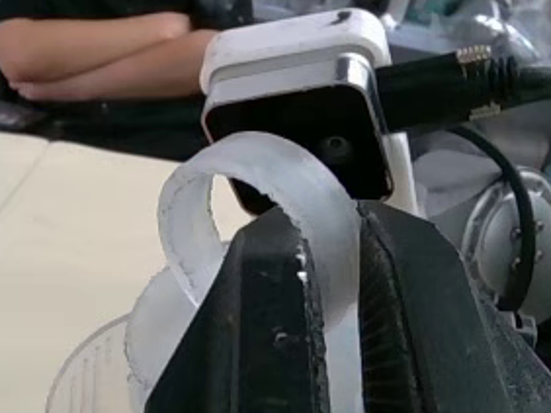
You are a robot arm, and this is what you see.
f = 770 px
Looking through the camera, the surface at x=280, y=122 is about 0.18 m away.
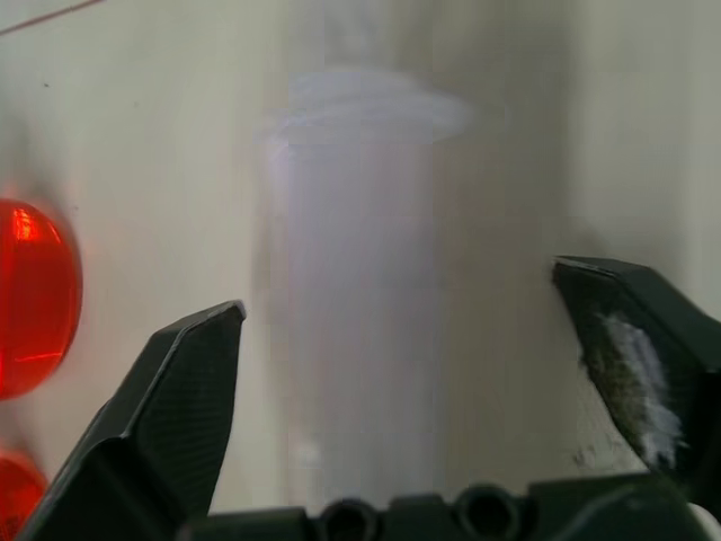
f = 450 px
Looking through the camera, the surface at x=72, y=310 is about 0.16 m away.
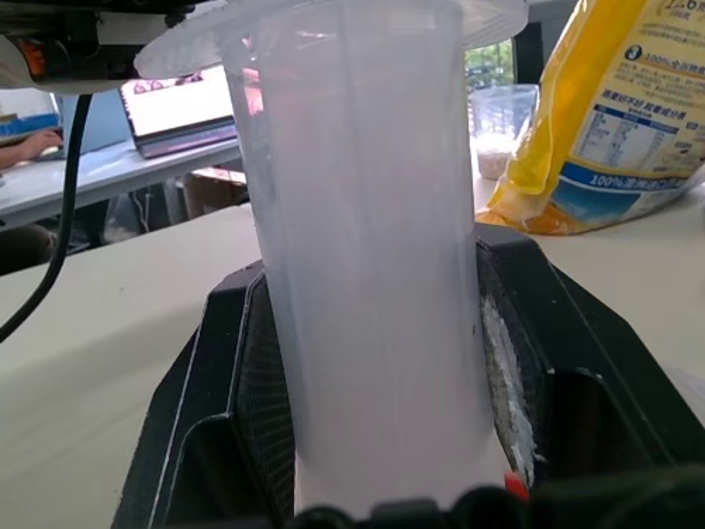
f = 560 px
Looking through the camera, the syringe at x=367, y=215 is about 0.08 m away.
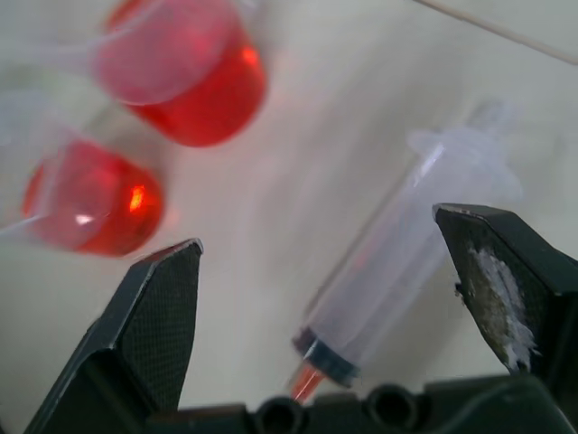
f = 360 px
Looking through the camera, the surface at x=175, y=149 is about 0.22 m away.
